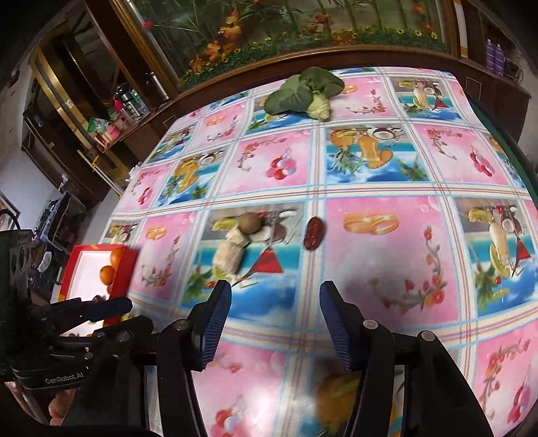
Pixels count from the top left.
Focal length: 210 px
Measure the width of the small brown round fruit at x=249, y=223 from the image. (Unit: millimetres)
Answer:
23 mm
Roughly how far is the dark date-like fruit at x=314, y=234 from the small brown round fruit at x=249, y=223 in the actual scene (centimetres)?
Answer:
6.5 cm
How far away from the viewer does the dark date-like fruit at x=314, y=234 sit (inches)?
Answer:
7.1 in
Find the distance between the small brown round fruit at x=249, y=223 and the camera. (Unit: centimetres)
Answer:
20.1 cm
